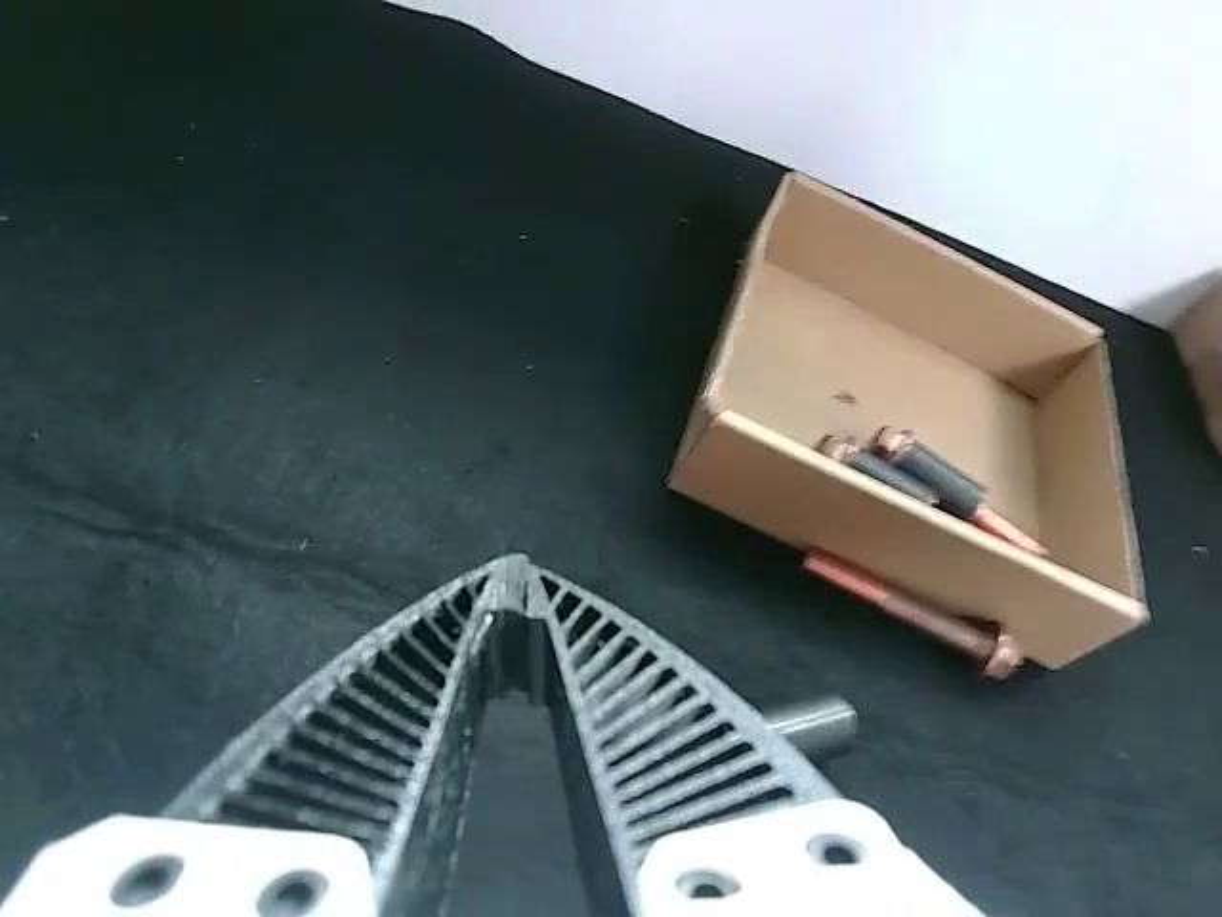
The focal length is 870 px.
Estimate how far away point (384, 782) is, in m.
0.084
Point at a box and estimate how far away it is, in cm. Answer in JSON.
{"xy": [863, 325], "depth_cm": 34.8}
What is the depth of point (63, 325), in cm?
21.8
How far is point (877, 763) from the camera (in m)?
0.219
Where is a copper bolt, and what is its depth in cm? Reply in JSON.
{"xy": [995, 650], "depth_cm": 25.1}
